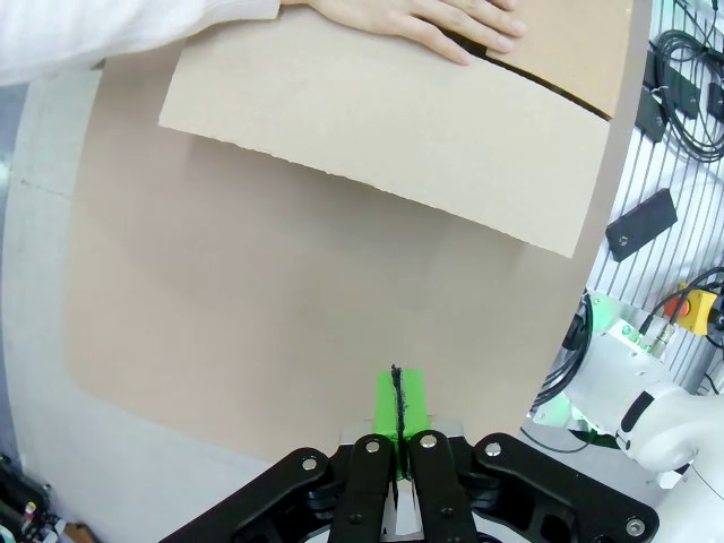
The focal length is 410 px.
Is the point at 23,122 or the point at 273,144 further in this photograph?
the point at 23,122

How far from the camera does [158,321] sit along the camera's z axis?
1.381 feet

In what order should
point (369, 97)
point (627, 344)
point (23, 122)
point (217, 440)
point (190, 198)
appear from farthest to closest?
1. point (23, 122)
2. point (627, 344)
3. point (217, 440)
4. point (190, 198)
5. point (369, 97)

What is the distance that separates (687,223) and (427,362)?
1.784 feet

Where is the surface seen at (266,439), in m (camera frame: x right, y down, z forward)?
(-0.112, 0.196, 0.458)

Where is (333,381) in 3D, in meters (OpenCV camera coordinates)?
(-0.029, 0.116, 0.439)

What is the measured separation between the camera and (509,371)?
1.450ft

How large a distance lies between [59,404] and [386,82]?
1800mm

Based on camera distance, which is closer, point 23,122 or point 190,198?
point 190,198

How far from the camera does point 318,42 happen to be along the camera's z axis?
26.0 centimetres

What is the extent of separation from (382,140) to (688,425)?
45.1cm

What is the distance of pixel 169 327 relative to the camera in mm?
423

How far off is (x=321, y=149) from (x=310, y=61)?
0.216ft

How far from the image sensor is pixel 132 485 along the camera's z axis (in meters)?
1.409

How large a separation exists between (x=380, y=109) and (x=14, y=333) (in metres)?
1.824

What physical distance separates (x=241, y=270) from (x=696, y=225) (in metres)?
0.738

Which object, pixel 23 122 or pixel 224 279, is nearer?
pixel 224 279

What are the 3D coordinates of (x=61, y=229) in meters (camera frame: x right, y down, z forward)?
(-1.080, -0.171, 1.207)

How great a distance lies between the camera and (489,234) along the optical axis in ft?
1.326

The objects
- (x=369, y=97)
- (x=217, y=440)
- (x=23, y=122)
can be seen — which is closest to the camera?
(x=369, y=97)

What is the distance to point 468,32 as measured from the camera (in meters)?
0.254

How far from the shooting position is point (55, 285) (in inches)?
49.10

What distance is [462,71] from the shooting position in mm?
265
